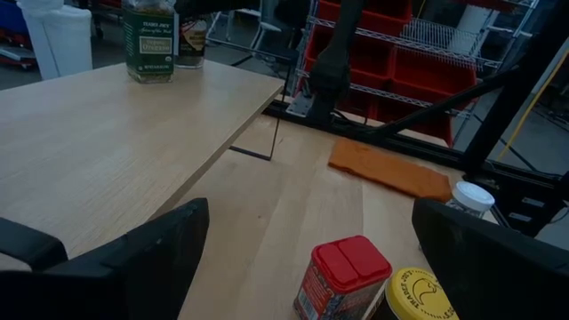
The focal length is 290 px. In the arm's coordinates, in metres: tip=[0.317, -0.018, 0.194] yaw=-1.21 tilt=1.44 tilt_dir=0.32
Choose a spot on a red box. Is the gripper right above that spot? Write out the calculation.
Red box: at (348, 271)
Going straight down, the gripper lands at: (281, 300)
Error right in the image ≈ 0.070 m
Error up in the image ≈ 0.081 m
Image right, in the arm's axes = (cos(yaw), sin(yaw)) = (cos(-1.21), sin(-1.21)) = (0.353, -0.936)
Image up, in the arm's axes = (-sin(yaw), cos(yaw)) = (0.936, 0.353)
Move = error right × image right + error up × image up = 0.070 × (0.353, -0.936) + 0.081 × (0.936, 0.353) = (0.101, -0.037) m
Target = tip + move = (0.317, -0.018) + (0.101, -0.037) = (0.418, -0.055) m
Distance to move = √(0.101² + (-0.037)²) = 0.108 m
Lined up (within 0.02 m)? 0.108 ≥ 0.02, so no
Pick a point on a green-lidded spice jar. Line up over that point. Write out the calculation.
Green-lidded spice jar: at (147, 13)
Going straight down, the gripper lands at: (281, 300)
Error right in the image ≈ -0.170 m
Error up in the image ≈ 0.253 m
Image right, in the arm's axes = (cos(yaw), sin(yaw)) = (cos(-1.21), sin(-1.21)) = (0.353, -0.936)
Image up, in the arm's axes = (-sin(yaw), cos(yaw)) = (0.936, 0.353)
Move = error right × image right + error up × image up = -0.170 × (0.353, -0.936) + 0.253 × (0.936, 0.353) = (0.177, 0.248) m
Target = tip + move = (0.317, -0.018) + (0.177, 0.248) = (0.494, 0.230) m
Distance to move = √(0.177² + 0.248²) = 0.305 m
Lined up before moving (within 0.02 m)? 0.305 ≥ 0.02, so no
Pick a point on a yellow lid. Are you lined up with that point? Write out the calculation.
Yellow lid: at (415, 296)
Going straight down, the gripper lands at: (281, 300)
Error right in the image ≈ 0.102 m
Error up in the image ≈ 0.043 m
Image right, in the arm's axes = (cos(yaw), sin(yaw)) = (cos(-1.21), sin(-1.21)) = (0.353, -0.936)
Image up, in the arm's axes = (-sin(yaw), cos(yaw)) = (0.936, 0.353)
Move = error right × image right + error up × image up = 0.102 × (0.353, -0.936) + 0.043 × (0.936, 0.353) = (0.076, -0.080) m
Target = tip + move = (0.317, -0.018) + (0.076, -0.080) = (0.393, -0.098) m
Distance to move = √(0.076² + (-0.080)²) = 0.110 m
Lined up (within 0.02 m)? 0.110 ≥ 0.02, so no
